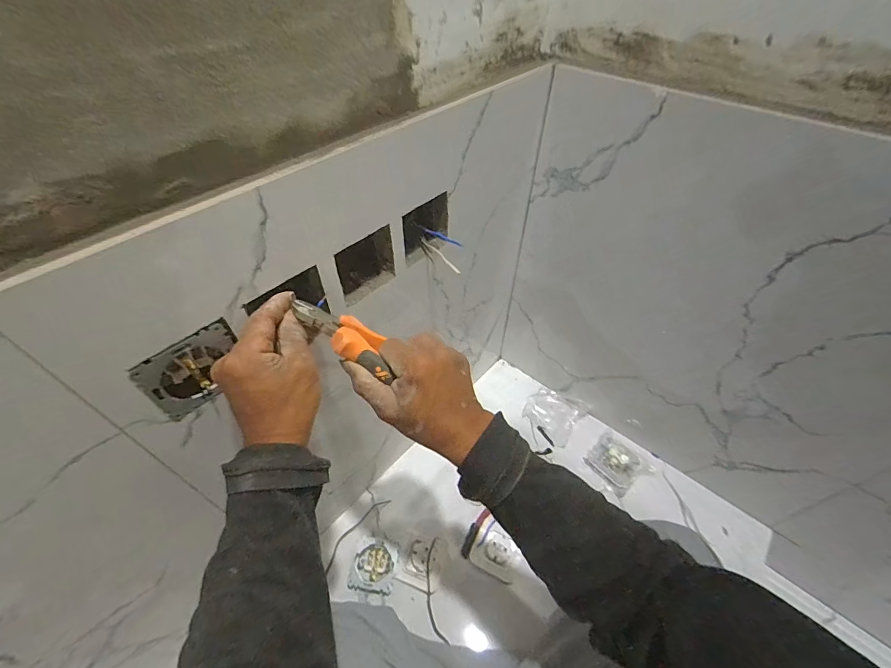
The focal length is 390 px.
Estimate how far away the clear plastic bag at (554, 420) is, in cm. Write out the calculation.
Edge pixels: (566, 398), (534, 449)
True size ≈ 12.9 cm
Size in pixels = √((566 − 534)² + (449 − 398)²) = 60 px
Distance from the camera = focal length × true size / size in pixels = 390 × 12.9 / 60 = 83.8 cm
